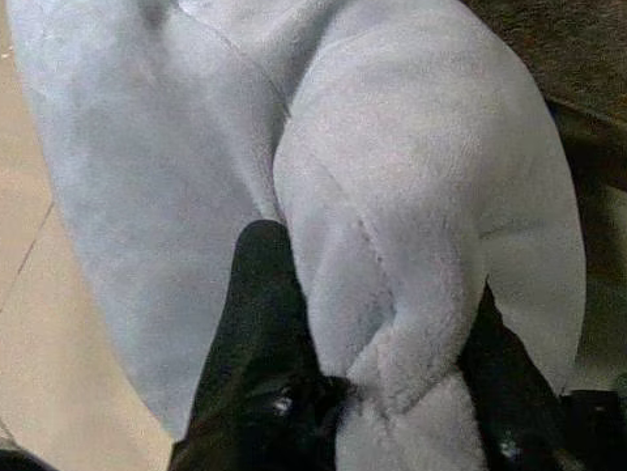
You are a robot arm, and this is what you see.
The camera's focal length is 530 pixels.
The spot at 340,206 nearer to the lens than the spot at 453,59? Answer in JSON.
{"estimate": true}
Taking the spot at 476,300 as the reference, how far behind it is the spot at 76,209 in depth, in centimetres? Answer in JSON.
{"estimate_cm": 5.1}
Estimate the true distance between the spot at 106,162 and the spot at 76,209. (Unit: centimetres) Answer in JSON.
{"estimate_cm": 1.3}
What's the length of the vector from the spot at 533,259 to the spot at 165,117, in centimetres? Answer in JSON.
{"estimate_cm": 8.1}
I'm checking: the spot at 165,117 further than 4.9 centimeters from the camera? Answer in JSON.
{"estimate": true}
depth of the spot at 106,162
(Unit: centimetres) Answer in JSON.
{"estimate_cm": 10.9}
